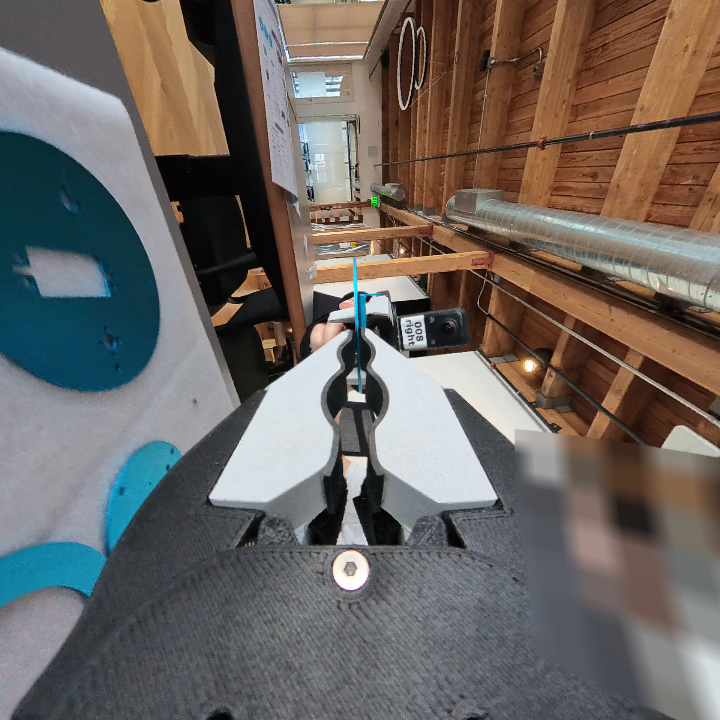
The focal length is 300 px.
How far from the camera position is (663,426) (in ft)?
8.151

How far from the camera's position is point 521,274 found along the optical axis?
323.4cm

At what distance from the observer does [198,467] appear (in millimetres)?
72

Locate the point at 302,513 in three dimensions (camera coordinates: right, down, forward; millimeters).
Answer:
(-13, 36, 71)

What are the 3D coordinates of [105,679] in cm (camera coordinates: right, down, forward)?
(-3.3, 4.2, 4.0)

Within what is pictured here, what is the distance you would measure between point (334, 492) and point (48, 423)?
13.5 cm

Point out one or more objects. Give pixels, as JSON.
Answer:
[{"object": "blue round plate", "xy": [354, 279]}]

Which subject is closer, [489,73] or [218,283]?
[218,283]

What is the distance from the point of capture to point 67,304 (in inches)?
5.57

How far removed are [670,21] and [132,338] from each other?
3452 mm

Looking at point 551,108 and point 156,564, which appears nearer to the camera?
point 156,564

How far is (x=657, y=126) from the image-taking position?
1811 mm

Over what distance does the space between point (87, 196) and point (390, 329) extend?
244mm

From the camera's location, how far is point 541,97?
3.010 m

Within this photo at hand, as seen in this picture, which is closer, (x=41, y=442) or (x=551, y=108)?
(x=41, y=442)

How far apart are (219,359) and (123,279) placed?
157mm

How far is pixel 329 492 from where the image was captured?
0.073 metres

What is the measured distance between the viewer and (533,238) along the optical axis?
9.176 feet
